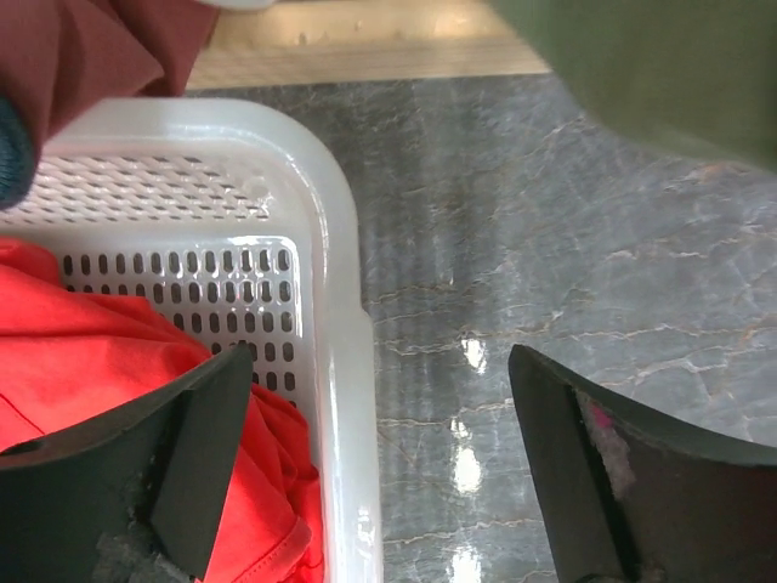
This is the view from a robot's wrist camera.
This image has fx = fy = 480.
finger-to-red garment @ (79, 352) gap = 5 inches.
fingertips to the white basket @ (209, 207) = 4 inches.
